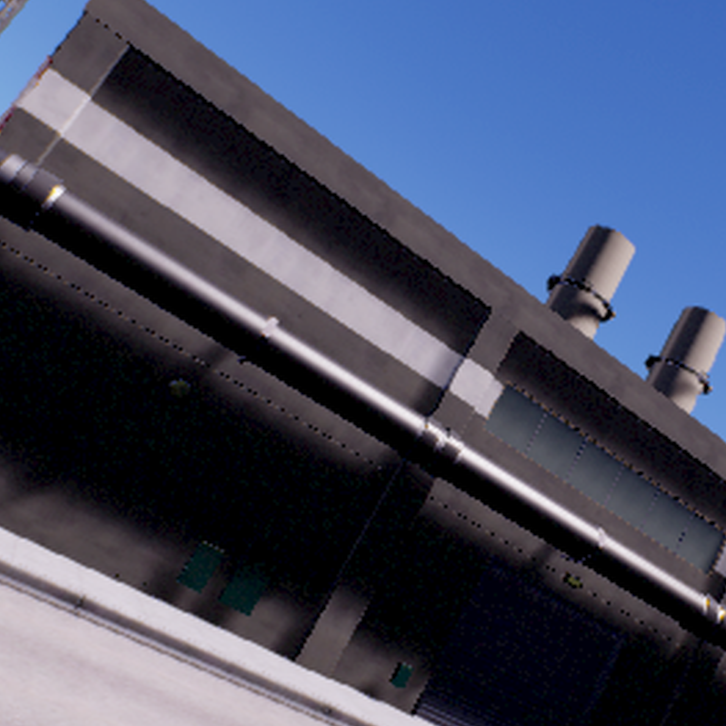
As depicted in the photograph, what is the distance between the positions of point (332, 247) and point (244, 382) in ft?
12.7

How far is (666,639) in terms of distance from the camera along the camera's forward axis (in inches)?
965

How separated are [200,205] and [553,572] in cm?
1288

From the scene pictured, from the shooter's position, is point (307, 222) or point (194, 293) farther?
point (307, 222)

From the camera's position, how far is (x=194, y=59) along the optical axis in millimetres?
21061

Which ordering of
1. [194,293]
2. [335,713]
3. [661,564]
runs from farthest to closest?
[661,564], [194,293], [335,713]

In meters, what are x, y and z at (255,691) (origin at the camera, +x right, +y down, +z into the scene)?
(-1.81, 6.04, 16.66)

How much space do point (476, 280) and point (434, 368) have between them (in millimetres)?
2538

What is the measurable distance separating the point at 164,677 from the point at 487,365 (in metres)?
11.6

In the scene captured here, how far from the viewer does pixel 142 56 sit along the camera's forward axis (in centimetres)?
2095

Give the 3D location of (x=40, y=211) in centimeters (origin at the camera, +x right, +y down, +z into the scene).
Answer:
(-591, -285, 1887)

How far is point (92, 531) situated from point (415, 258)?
9.69 metres

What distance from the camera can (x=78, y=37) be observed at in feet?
67.1

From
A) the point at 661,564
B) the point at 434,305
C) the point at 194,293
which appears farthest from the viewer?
the point at 661,564

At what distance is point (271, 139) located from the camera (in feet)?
70.5

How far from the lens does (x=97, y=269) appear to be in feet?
64.7

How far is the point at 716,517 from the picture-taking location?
25.3m

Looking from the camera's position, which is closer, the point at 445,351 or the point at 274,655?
the point at 274,655

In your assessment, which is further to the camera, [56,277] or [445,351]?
[445,351]

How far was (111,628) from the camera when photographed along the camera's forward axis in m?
16.0

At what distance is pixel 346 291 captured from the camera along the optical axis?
871 inches

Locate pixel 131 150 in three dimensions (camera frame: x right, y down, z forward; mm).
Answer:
(-4706, -4528, 20854)

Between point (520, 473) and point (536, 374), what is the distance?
2.74 meters
